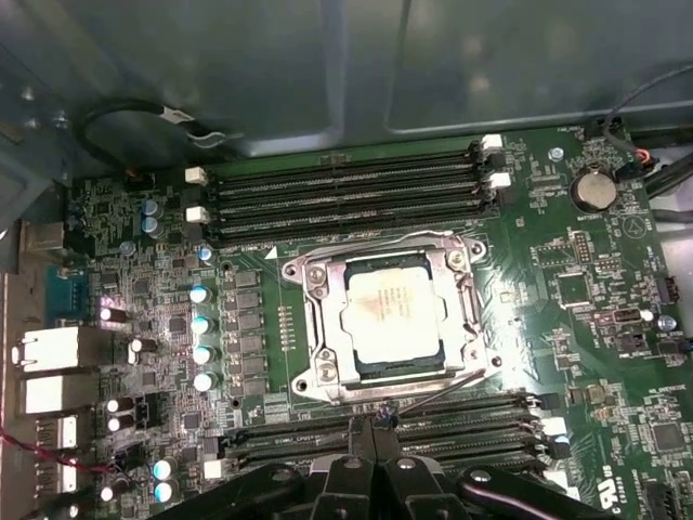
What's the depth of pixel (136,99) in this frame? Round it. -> 17 cm
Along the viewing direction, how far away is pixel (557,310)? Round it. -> 21 cm
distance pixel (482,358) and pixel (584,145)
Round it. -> 13 cm
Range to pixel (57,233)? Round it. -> 19 cm
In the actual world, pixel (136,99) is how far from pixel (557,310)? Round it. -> 22 cm
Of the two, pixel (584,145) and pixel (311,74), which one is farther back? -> Pixel (584,145)
